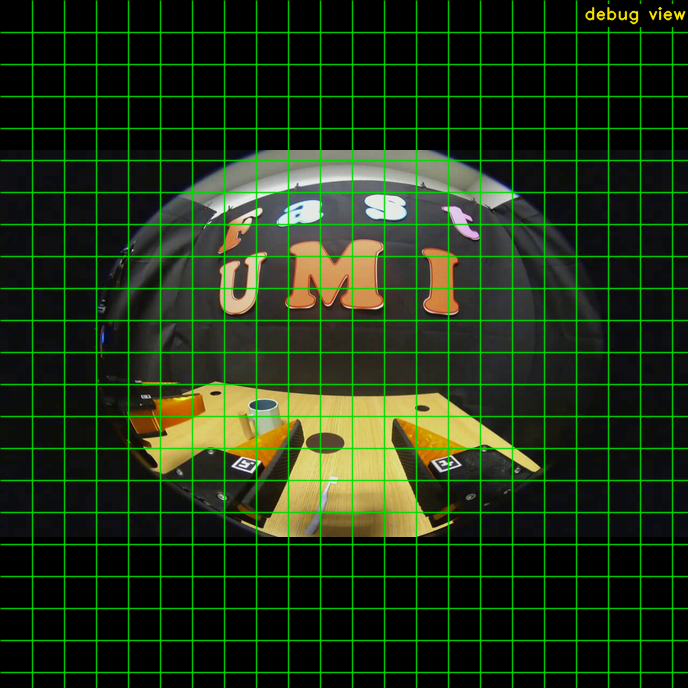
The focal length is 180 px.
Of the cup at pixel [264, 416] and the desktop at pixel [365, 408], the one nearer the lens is the cup.
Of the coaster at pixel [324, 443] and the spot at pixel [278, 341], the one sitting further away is the spot at pixel [278, 341].
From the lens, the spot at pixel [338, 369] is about 64 centimetres away.
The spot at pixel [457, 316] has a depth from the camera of 53 centimetres.
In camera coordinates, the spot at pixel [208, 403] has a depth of 45 centimetres.
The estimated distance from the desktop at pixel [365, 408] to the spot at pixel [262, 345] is 49 centimetres.
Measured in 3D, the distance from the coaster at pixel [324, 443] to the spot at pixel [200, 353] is 88 centimetres.
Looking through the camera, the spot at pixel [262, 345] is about 65 centimetres away.
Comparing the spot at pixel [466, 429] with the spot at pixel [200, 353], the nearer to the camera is the spot at pixel [466, 429].
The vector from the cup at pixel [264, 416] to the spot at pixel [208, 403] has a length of 36 centimetres.
